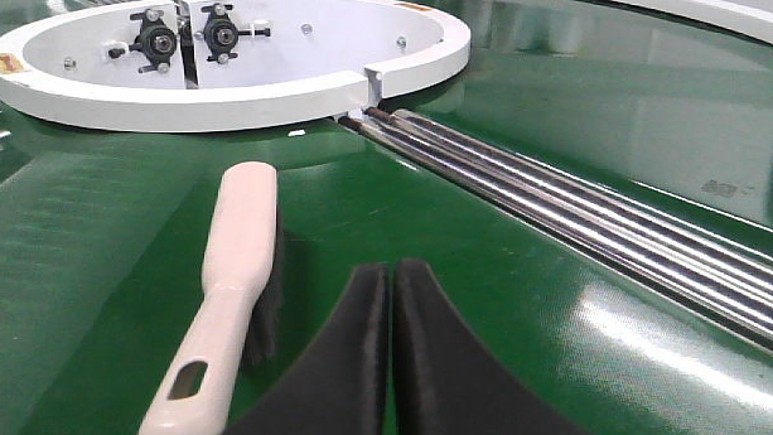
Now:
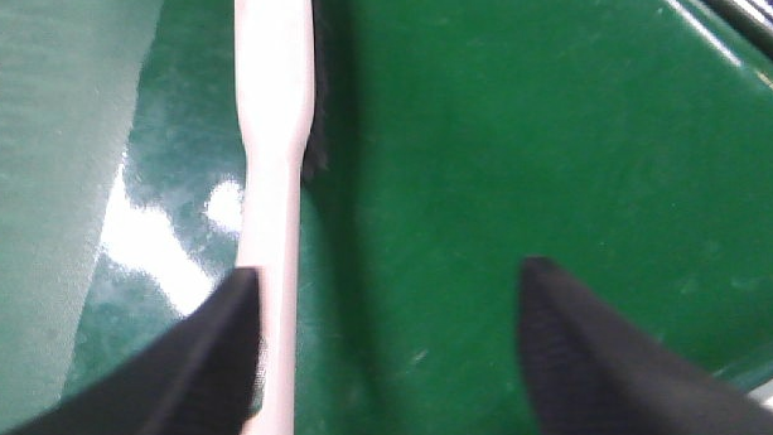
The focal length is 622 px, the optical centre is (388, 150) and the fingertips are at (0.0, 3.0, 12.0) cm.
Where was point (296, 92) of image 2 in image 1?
[257, 254]
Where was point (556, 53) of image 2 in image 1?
[483, 282]
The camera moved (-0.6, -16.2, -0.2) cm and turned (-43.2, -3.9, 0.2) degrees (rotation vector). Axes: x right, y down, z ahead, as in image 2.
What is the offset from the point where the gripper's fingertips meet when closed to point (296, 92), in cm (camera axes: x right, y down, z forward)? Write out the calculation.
In image 1: (257, 254)
Lens distortion: small
With the camera's turn undone = (257, 254) rotated by (43.2, 3.9, -0.2) degrees = (282, -263)
Disparity in y = -263 - 92 = -355 px
Pixels from centre = -263 - 150 = -413 px
Depth = (focal length * move down - pixels from centre * move ahead) / disparity = (622 * (-16.2) - (-413) * (-0.2)) / (-355) = (-10076.4 - 82.6) / (-355) = -10159 / (-355) = 28.6 cm
Right of the camera = (x - centre x) * depth / focal length = (296 - 388) * 28.6 / 622 = -4.2 cm
Down from the camera = (y - centre y) * depth / focal length = (92 - 150) * 28.6 / 622 = -2.7 cm
From the fingertips = (right, down, depth) - fingertips = (-4.2, -2.7, 28.6) - (0.0, 3.0, 12.0) = (-4.2, -5.7, 16.6) cm
Between the fingers? no
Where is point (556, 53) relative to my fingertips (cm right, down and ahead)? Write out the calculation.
In image 1: (483, 282)
Lens distortion: small
With the camera's turn undone = (483, 282) rotated by (43.2, 3.9, -0.2) degrees = (546, -229)
Disparity in y = -229 - 53 = -282 px
Pixels from centre = -229 - 150 = -379 px
Depth = (focal length * move down - pixels from centre * move ahead) / disparity = (622 * (-16.2) - (-379) * (-0.2)) / (-282) = (-10076.4 - 75.8) / (-282) = -10152.2 / (-282) = 36.0 cm
Right of the camera = (x - centre x) * depth / focal length = (556 - 388) * 36.0 / 622 = 9.7 cm
Down from the camera = (y - centre y) * depth / focal length = (53 - 150) * 36.0 / 622 = -5.6 cm
From the fingertips = (right, down, depth) - fingertips = (9.7, -5.6, 36.0) - (0.0, 3.0, 12.0) = (9.7, -8.6, 24.0) cm
Between the fingers? no
